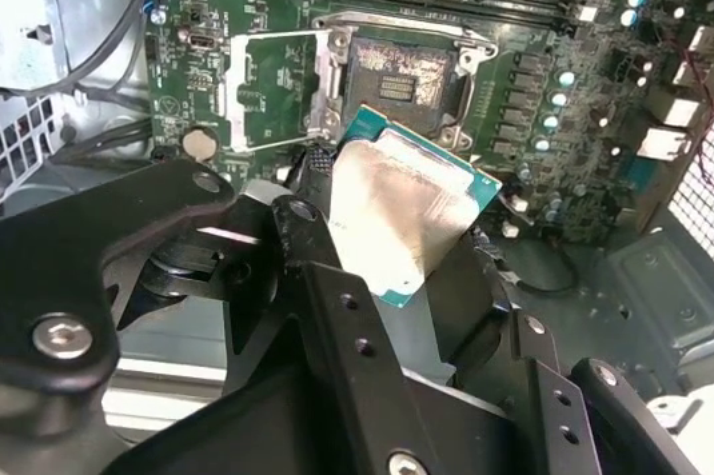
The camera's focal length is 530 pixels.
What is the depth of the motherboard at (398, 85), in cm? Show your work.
Physical size ≈ 29.6 cm
Endpoints: (150, 85), (677, 85)
Size in the image = 677 - 150 = 527 px
Distance = focal length × physical size / size in the image = 530 × 29.6 / 527 = 29.8 cm
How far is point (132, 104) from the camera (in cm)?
32.8
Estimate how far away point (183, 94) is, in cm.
31.0
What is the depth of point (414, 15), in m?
0.281
